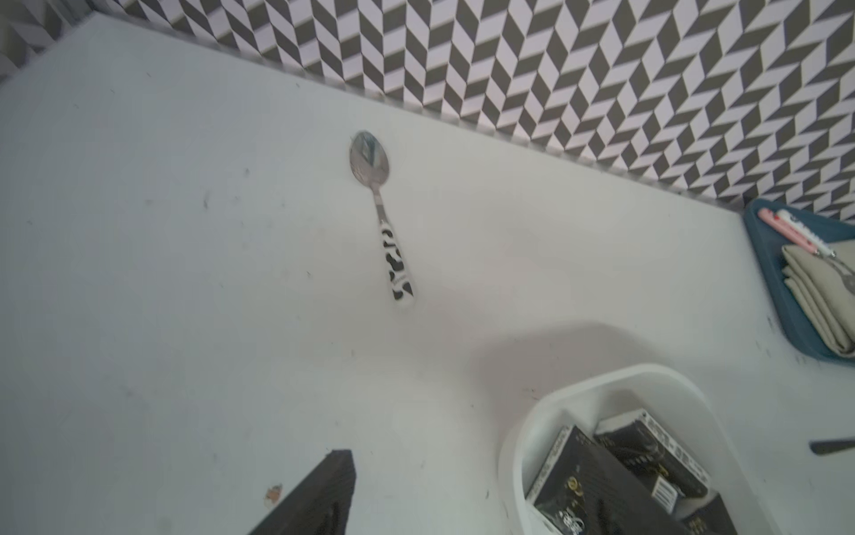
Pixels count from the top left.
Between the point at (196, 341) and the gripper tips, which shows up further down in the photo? the gripper tips
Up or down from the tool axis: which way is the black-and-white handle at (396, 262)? down
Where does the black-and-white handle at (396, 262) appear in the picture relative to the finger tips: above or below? above
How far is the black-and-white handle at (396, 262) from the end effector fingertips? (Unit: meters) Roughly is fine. ~0.20 m
